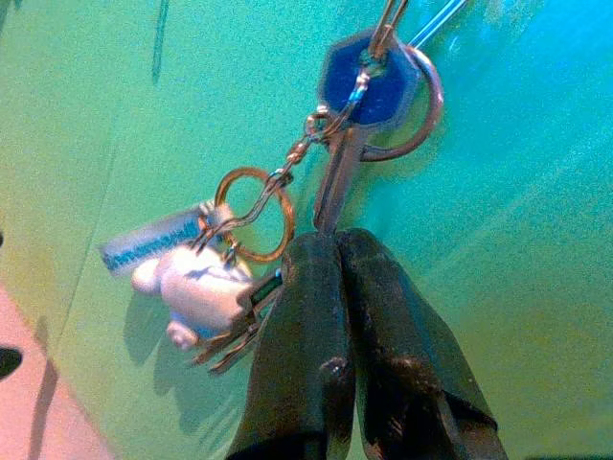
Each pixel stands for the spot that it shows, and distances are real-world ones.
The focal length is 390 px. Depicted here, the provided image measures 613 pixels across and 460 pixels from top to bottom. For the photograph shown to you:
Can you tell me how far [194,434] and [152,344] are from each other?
44mm

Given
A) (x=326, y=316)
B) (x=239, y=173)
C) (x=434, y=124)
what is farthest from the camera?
(x=239, y=173)

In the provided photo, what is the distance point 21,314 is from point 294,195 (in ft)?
0.832

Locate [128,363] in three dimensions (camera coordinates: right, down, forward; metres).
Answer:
(-0.088, 0.069, 0.191)

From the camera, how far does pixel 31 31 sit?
17.9cm

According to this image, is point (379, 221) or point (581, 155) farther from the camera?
point (379, 221)

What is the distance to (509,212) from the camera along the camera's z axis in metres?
0.084

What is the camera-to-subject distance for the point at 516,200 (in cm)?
8.3

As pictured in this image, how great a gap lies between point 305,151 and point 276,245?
0.034 m

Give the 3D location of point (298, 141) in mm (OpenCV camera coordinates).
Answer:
(-2, -23, 105)

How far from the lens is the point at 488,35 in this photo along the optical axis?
81 mm

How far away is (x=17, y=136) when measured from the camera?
8.26 inches

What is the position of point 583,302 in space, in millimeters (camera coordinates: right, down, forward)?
(57, 16, 79)

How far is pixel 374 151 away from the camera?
96 mm

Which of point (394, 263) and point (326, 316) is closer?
point (326, 316)

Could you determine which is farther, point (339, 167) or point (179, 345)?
point (179, 345)

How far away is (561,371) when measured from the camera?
84 mm

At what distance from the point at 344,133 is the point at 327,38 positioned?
27 mm

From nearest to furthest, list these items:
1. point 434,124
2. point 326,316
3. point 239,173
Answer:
point 326,316
point 434,124
point 239,173

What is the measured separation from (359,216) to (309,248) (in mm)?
21

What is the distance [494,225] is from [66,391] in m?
0.310

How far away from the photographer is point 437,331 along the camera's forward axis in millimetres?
71

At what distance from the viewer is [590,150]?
0.246 feet
